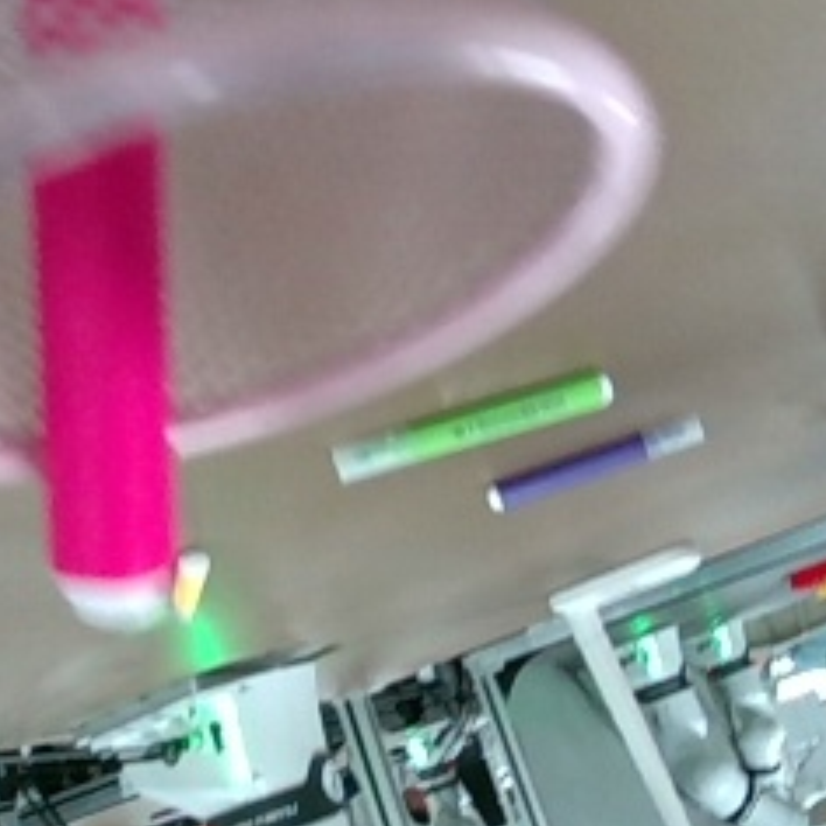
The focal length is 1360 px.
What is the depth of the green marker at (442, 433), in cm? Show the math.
Real size ≈ 12.9 cm
Edge pixels: (338, 463), (611, 386)
Apparent size = sqrt((611 - 338)^2 + (463 - 386)^2) = 284 px
Depth = focal length * real size / apparent size = 1360 * 12.9 / 284 = 61.8 cm
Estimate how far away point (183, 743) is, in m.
1.231
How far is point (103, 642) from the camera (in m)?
0.893
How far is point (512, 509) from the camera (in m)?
0.930
